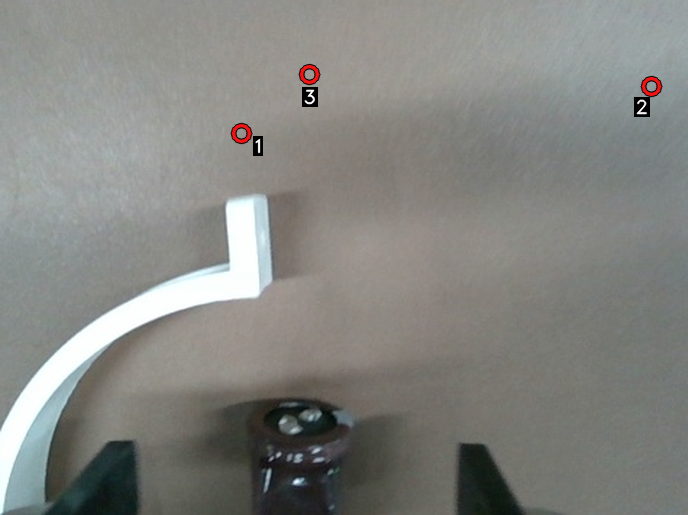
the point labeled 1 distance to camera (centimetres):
16.0
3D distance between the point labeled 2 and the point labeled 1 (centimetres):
11.8
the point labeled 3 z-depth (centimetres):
15.8
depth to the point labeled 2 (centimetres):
16.2
